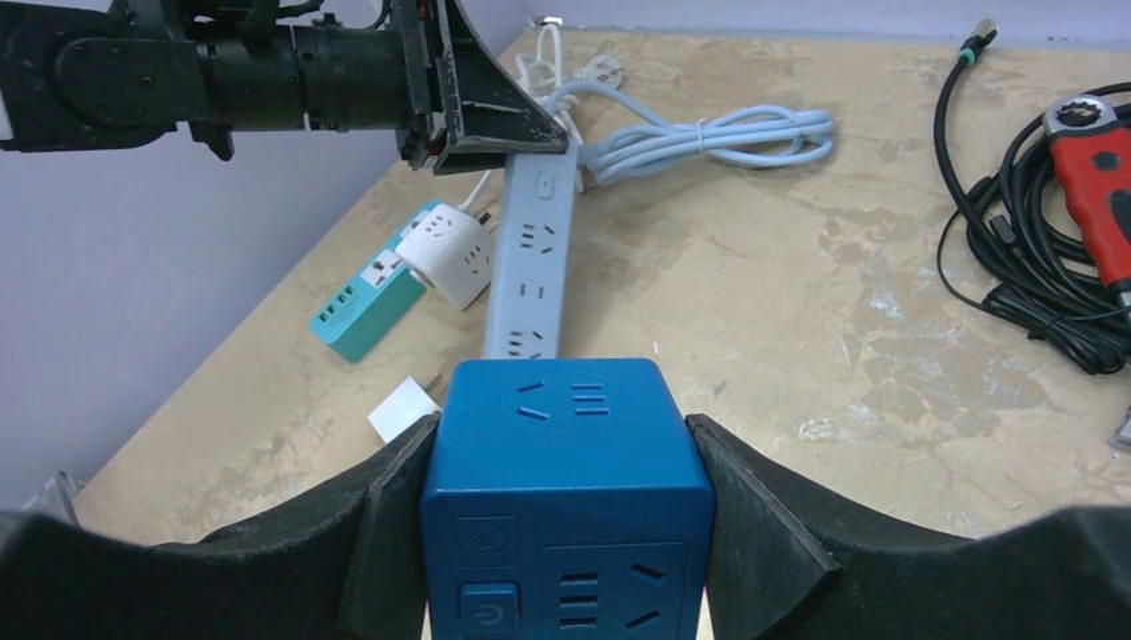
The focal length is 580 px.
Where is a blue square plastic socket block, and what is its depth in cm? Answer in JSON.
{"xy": [567, 503], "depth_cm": 11.1}
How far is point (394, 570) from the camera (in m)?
0.099
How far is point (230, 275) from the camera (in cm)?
59.7
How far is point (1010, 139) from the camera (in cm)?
36.8
